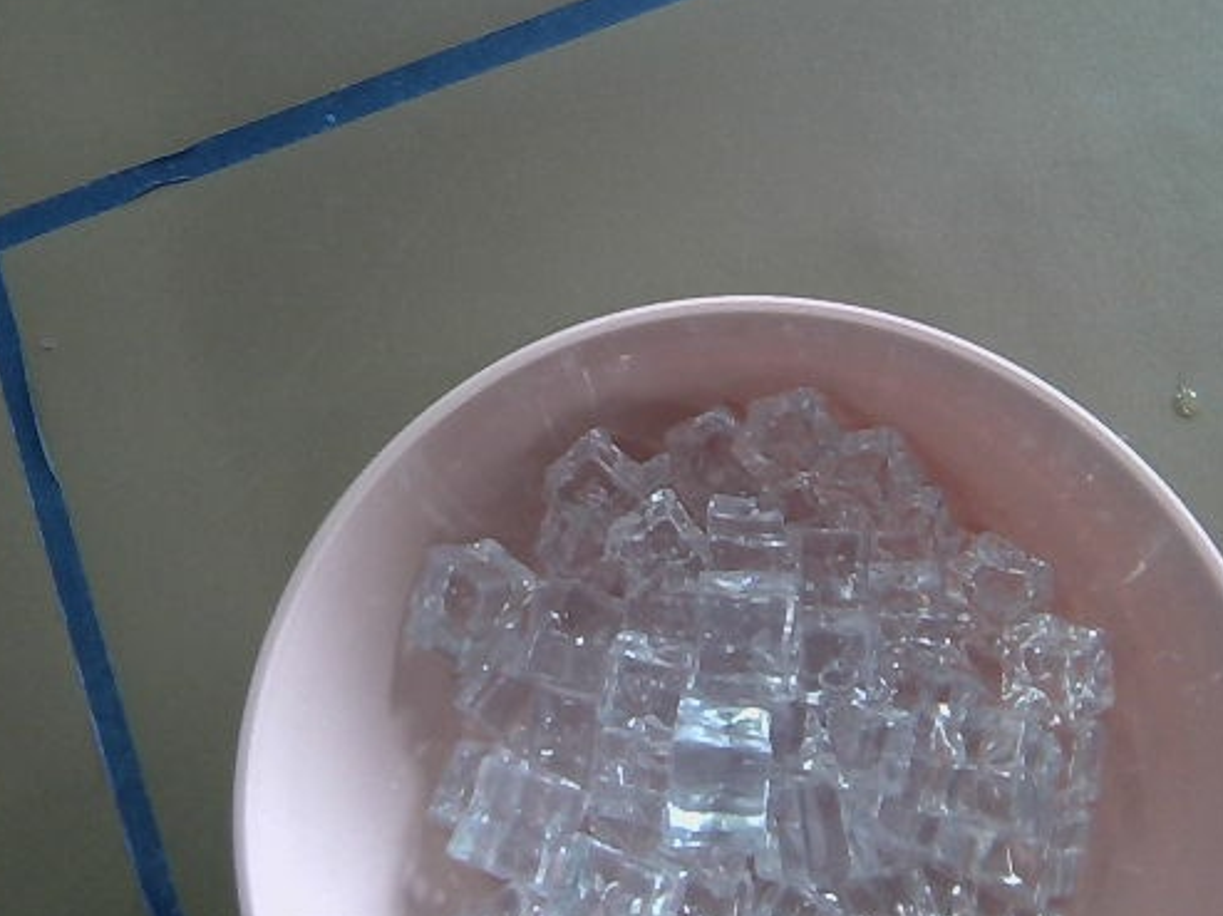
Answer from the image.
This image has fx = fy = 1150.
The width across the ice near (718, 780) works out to 2 cm.
